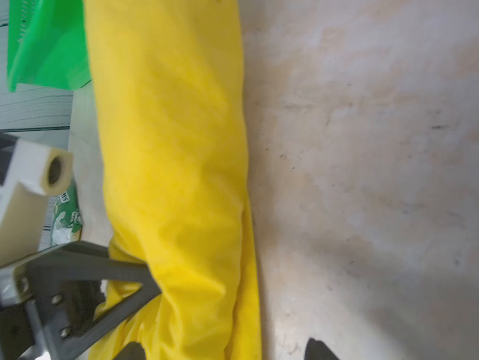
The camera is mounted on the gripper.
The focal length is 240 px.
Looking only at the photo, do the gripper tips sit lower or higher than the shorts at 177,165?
Lower.
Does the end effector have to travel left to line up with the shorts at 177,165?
Yep.
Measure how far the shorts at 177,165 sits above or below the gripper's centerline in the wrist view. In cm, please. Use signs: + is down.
-5.1
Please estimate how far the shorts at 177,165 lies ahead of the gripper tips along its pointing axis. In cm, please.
4.9
